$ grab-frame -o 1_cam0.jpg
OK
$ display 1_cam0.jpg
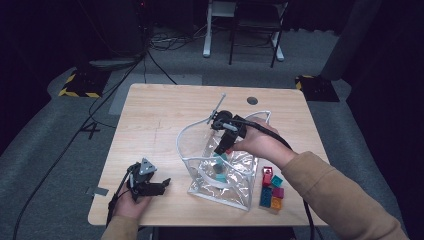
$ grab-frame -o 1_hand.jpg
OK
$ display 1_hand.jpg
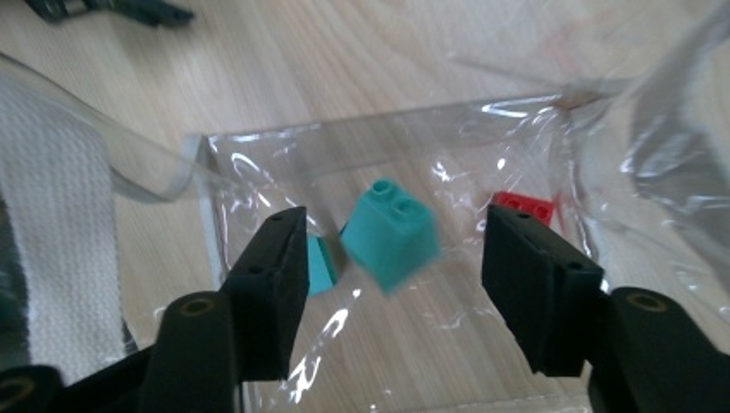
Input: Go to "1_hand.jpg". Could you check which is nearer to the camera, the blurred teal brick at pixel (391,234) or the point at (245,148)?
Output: the blurred teal brick at pixel (391,234)
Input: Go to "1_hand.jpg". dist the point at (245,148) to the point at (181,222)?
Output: 64 mm
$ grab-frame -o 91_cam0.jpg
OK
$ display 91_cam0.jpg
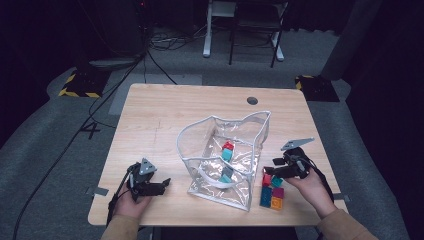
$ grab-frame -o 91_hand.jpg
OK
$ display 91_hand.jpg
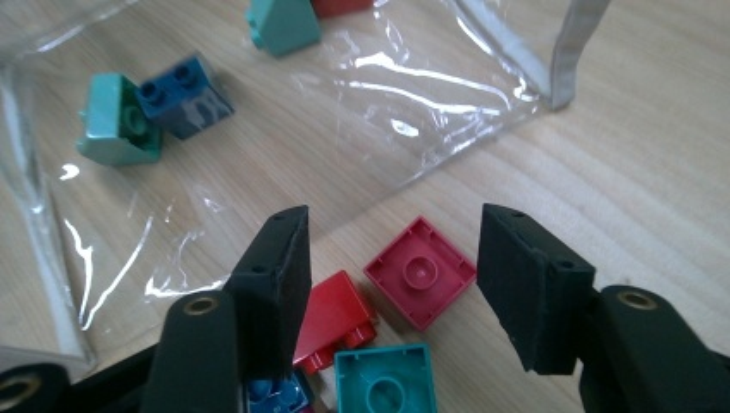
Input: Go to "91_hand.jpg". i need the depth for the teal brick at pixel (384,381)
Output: 124 mm
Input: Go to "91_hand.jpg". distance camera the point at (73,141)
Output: 201 mm
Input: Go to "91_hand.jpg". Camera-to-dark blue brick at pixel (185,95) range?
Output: 167 mm
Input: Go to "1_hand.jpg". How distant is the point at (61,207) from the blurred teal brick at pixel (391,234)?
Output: 135 mm
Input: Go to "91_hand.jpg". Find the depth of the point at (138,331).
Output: 163 mm
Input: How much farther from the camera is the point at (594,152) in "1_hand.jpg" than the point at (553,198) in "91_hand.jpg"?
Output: 78 mm
